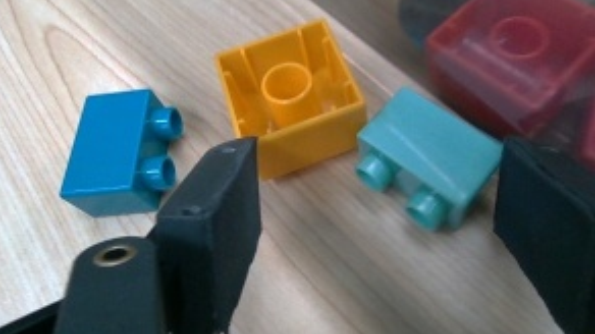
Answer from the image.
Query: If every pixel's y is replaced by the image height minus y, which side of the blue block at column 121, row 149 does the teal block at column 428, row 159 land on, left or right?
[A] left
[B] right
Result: B
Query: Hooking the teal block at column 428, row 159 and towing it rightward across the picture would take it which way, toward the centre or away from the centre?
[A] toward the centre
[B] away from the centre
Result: B
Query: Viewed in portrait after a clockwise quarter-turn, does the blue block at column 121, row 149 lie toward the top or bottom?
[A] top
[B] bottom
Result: A
